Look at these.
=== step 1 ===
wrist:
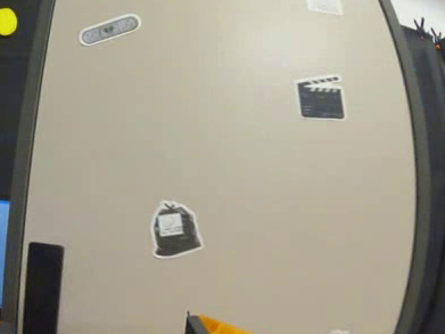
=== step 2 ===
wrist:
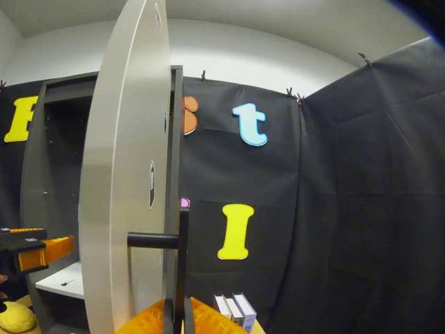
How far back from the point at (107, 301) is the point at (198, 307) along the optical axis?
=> 0.9 inches
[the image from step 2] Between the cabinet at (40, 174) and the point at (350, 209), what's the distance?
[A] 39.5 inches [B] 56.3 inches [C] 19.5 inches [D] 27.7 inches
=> [A] 39.5 inches
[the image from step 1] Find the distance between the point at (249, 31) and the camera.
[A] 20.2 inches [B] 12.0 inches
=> [B] 12.0 inches
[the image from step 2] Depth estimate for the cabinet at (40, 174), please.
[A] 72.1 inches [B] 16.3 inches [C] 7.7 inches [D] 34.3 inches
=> [B] 16.3 inches
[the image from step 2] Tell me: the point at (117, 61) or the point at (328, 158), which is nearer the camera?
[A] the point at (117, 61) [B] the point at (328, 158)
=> [A] the point at (117, 61)
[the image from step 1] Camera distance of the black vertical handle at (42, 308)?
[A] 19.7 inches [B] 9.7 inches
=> [B] 9.7 inches
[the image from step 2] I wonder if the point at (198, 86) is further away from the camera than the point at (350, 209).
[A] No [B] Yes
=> [B] Yes
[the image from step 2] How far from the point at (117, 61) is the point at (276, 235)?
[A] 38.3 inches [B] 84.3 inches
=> [A] 38.3 inches
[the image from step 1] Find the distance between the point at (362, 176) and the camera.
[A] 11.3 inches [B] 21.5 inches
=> [A] 11.3 inches
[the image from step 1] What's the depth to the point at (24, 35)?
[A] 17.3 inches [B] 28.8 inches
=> [B] 28.8 inches
